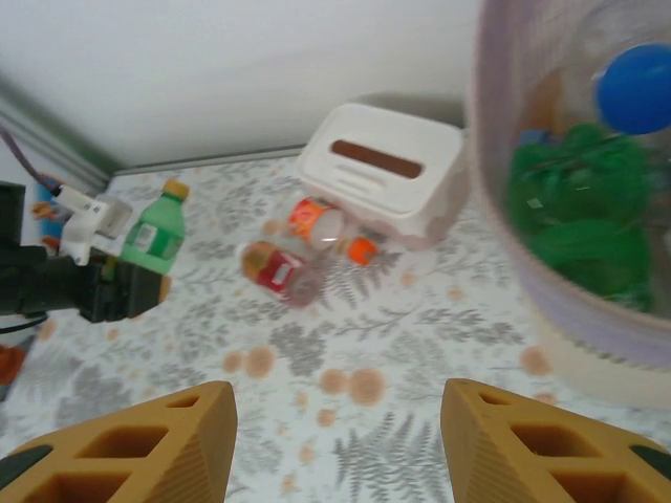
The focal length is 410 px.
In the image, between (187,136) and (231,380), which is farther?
(187,136)

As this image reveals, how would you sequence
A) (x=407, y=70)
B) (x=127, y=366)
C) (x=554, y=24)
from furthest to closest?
(x=127, y=366), (x=407, y=70), (x=554, y=24)

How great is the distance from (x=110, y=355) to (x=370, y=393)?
1.415 feet

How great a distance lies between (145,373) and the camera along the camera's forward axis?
0.590 metres

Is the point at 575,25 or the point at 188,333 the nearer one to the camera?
the point at 575,25

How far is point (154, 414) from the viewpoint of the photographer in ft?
0.242

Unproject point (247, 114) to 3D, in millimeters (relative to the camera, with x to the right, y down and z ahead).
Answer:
(-143, -220, 665)

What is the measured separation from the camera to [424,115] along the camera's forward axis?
58.0 centimetres

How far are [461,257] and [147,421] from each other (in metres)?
0.437

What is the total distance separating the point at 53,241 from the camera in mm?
833

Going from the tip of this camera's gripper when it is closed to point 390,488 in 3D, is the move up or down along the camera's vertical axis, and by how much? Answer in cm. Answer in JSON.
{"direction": "down", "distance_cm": 19.7}

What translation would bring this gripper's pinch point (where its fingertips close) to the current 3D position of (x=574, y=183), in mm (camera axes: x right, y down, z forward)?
(106, -64, 90)

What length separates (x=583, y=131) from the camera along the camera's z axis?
0.648 ft

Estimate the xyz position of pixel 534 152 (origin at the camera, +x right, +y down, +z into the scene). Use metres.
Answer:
(0.101, -0.050, 0.209)

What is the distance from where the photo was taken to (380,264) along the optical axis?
0.511 m

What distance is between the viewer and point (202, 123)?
2.346ft

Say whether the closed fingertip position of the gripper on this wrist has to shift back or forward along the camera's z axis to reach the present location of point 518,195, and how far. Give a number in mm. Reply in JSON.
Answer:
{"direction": "forward", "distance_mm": 107}

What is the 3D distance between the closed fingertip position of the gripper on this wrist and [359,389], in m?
0.380

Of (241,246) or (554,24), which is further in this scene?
(241,246)

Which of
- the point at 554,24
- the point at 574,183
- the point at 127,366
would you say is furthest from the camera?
the point at 127,366

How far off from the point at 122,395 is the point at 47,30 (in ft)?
1.764

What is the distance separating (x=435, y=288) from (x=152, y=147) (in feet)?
2.162

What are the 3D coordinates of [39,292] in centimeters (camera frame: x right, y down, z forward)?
(-28.5, 4.1, 39.2)

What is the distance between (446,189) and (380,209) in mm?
74

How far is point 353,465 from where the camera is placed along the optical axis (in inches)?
16.57

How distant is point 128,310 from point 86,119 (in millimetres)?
542

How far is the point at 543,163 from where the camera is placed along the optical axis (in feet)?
0.650
